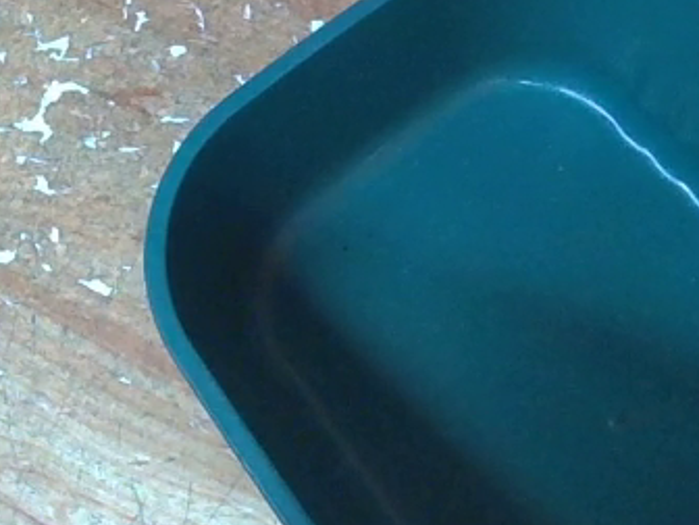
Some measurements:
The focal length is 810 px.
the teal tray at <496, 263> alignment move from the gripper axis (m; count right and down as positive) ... [0.041, 0.064]
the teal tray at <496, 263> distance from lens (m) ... 0.250
